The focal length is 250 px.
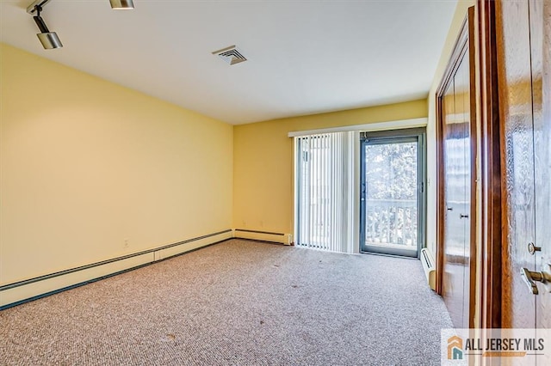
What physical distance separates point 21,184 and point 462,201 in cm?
379

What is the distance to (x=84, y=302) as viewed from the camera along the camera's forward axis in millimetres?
2312

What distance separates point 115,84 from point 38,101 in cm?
85

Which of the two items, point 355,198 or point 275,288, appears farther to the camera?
point 355,198

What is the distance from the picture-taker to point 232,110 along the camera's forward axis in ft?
13.6

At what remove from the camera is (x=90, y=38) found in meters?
2.12

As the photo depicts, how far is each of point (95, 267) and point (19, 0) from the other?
256 cm

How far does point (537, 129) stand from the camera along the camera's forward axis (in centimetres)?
76

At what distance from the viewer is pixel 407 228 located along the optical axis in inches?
154

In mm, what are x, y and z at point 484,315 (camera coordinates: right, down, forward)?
(916, 584, 1077)

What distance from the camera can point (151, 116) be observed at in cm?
354

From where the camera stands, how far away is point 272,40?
215 centimetres

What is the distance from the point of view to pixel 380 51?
7.63ft

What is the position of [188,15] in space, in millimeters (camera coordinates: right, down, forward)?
(-652, -1249, 1831)

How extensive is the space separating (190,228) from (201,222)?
0.88 ft

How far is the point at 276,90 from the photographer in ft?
10.8

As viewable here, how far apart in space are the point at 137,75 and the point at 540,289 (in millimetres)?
3544

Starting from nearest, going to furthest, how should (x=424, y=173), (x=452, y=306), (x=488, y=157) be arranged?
(x=488, y=157)
(x=452, y=306)
(x=424, y=173)

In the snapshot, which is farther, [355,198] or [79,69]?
[355,198]

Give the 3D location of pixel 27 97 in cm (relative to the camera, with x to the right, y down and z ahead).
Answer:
(-239, -82, 236)

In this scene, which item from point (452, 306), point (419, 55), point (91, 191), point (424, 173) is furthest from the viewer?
point (424, 173)

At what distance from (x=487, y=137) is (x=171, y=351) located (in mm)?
2173

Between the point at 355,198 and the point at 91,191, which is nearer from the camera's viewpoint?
the point at 91,191
